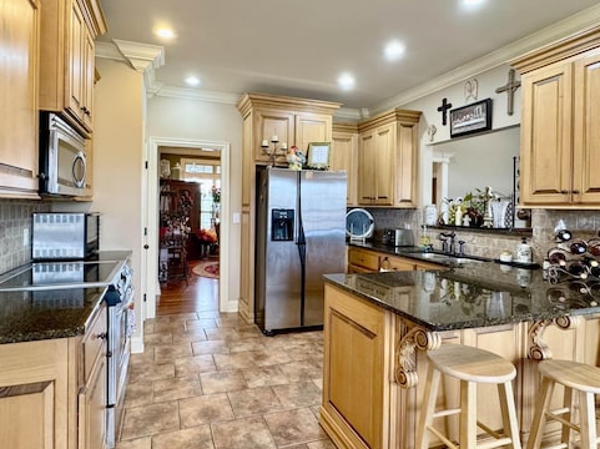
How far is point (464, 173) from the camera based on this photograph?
14.5 ft

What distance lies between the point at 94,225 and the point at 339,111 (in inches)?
138

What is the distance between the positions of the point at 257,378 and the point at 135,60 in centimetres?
285

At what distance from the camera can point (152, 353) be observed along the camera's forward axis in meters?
3.20

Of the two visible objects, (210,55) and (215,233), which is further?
(215,233)

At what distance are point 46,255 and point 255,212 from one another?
2.05 m

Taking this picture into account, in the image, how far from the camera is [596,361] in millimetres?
2150

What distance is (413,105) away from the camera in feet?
14.1

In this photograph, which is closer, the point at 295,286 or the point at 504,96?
the point at 504,96

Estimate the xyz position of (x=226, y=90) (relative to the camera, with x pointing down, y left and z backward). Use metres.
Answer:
(-1.61, 0.89, -4.18)

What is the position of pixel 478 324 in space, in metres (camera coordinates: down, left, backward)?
(0.38, -0.68, -1.45)

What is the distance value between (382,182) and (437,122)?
902mm

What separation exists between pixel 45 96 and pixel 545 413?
2.72 metres

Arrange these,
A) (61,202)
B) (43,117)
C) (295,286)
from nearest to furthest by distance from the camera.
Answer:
(43,117), (61,202), (295,286)

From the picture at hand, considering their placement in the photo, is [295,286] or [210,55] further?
[295,286]

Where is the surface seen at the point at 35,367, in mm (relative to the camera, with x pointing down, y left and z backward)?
(458, 856, -1141)

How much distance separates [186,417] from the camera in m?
2.30

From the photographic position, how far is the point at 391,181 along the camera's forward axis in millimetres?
4267

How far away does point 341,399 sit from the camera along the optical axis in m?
2.06

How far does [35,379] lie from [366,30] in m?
2.93

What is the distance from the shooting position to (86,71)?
6.98ft

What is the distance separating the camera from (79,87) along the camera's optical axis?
1941mm

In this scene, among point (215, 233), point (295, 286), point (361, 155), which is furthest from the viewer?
point (215, 233)
